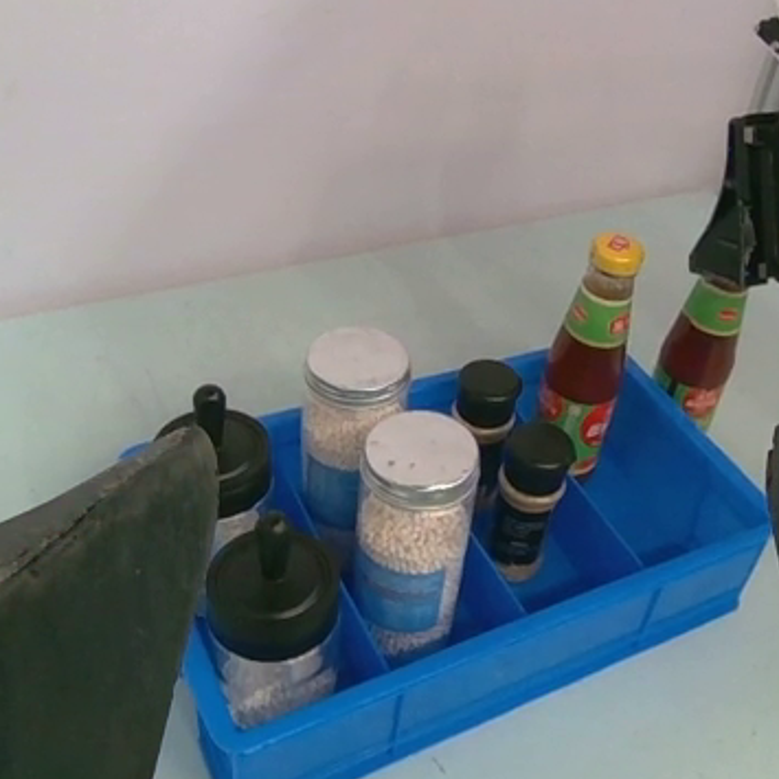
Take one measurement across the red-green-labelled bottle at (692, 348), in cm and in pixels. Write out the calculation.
Physical size ≈ 4.9 cm
Edge pixels: (665, 339), (733, 362)
Apparent size = √((733 - 665)² + (362 - 339)²) = 72 px
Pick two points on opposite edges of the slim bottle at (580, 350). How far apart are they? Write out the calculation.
Physical size ≈ 4.6 cm
Edge pixels: (553, 344), (624, 361)
Apparent size = √((624 - 553)² + (361 - 344)²) = 73 px
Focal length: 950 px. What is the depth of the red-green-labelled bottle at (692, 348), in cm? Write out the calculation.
Depth = focal length × physical size / apparent size = 950 × 4.9 / 72 = 64.7 cm
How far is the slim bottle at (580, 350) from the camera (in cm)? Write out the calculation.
Depth = focal length × physical size / apparent size = 950 × 4.6 / 73 = 59.9 cm
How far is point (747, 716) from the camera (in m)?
0.55
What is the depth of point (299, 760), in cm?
44.5
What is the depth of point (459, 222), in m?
0.93
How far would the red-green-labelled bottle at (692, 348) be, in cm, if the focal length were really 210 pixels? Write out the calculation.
Depth = focal length × physical size / apparent size = 210 × 4.9 / 72 = 14.3 cm
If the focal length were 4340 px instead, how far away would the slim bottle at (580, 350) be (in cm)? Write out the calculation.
Depth = focal length × physical size / apparent size = 4340 × 4.6 / 73 = 273.5 cm
